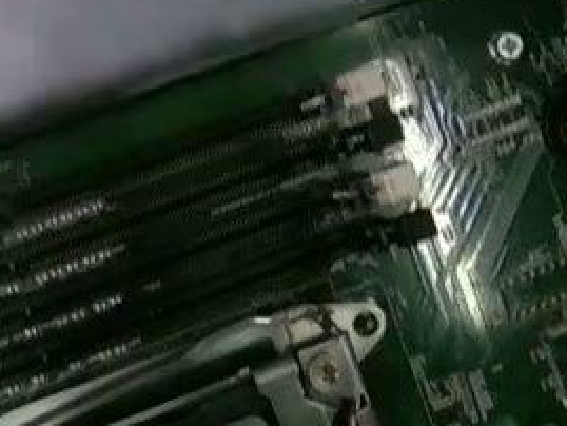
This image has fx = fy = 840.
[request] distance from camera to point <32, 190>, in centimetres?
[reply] ~17.2 centimetres
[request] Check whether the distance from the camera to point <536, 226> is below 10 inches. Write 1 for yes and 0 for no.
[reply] 1
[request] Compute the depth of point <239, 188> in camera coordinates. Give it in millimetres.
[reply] ~181 millimetres
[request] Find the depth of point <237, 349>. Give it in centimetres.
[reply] ~18.2 centimetres
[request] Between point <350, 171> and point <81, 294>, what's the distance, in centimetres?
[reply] ~6.3 centimetres
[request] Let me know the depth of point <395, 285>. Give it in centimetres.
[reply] ~19.1 centimetres
